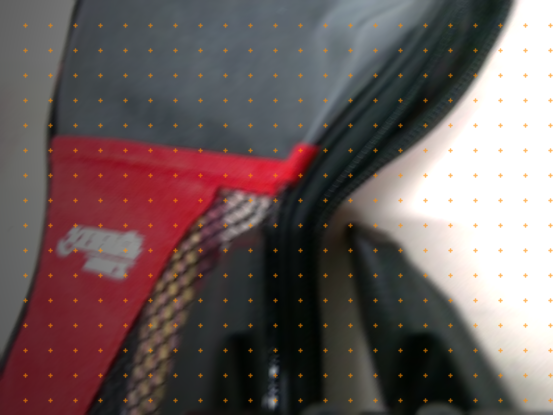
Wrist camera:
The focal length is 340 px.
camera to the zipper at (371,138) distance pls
about 8.3cm
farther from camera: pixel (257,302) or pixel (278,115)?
pixel (278,115)
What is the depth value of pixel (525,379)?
about 8.0cm
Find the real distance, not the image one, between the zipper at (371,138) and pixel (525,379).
about 6.8cm
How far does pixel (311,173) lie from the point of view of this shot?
about 8.7cm
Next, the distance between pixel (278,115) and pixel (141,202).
about 5.1cm
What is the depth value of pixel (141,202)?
about 10.9cm
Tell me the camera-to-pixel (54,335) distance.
about 10.8cm
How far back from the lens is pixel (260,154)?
about 10.3cm
